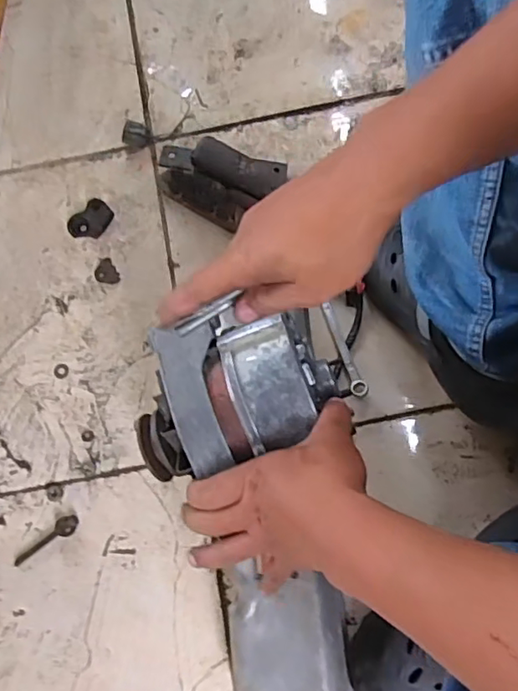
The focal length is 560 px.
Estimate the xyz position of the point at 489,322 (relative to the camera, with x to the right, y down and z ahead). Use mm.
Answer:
(195, -19, 469)

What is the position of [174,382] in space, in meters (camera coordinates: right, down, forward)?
(-0.063, 0.028, 0.425)

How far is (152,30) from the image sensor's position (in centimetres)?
76.9

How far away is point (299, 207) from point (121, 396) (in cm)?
41.3

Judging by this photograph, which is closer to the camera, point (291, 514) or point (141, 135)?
point (291, 514)

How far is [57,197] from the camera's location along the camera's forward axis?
0.718 meters

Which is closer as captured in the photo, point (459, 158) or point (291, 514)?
point (459, 158)

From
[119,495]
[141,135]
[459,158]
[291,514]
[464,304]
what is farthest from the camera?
[141,135]

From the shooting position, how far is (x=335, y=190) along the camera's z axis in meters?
0.291

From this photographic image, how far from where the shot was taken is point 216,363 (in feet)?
1.416

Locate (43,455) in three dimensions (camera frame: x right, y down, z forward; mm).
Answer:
(-241, 123, 636)

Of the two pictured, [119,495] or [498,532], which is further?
[119,495]

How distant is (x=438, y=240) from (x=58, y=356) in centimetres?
44.3

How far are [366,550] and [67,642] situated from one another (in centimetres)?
43.6

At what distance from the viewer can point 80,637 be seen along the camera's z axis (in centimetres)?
58.8

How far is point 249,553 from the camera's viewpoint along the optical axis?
1.286ft

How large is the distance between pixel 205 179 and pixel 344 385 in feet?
0.961

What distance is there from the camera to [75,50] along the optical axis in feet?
2.503

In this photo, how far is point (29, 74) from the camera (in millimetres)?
756

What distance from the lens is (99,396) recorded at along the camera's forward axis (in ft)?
2.136

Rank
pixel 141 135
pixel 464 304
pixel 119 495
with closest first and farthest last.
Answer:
pixel 464 304, pixel 119 495, pixel 141 135

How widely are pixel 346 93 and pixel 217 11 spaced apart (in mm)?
213

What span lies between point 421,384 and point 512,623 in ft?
1.351
